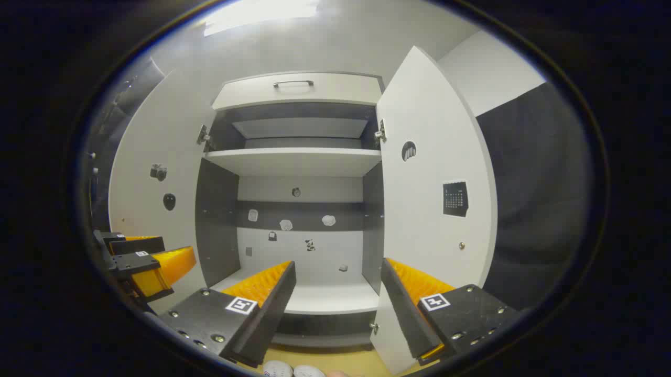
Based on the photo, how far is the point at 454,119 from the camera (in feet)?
0.457

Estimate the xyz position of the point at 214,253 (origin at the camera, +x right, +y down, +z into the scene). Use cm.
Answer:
(-38.7, 21.7, 39.5)

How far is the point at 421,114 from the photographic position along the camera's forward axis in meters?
0.205

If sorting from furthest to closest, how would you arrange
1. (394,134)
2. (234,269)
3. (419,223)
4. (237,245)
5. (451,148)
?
(237,245) > (234,269) > (394,134) > (419,223) > (451,148)

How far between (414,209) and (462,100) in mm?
190

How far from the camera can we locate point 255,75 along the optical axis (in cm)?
39.1

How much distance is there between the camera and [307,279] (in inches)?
22.35

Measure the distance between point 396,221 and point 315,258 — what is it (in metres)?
0.412

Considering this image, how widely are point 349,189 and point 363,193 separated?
5.7 centimetres

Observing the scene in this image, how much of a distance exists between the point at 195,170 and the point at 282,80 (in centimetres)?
39.7

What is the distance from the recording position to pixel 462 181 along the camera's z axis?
14.1 centimetres

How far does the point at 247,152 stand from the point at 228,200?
266mm

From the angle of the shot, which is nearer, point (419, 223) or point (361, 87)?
point (419, 223)

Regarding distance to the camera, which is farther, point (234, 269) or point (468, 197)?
point (234, 269)

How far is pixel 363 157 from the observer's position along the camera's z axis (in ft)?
1.412

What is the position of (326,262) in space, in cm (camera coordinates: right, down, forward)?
(-3.8, 30.0, 59.1)

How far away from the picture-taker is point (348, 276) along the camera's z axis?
0.582 meters

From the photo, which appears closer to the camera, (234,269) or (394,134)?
(394,134)

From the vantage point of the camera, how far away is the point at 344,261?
59.8 centimetres

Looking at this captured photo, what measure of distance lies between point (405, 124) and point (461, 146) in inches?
5.74

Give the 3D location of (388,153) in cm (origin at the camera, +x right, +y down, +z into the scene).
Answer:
(11.3, -9.7, 34.1)

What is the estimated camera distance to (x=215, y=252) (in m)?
0.406

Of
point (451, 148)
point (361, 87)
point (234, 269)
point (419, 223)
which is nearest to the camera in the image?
point (451, 148)
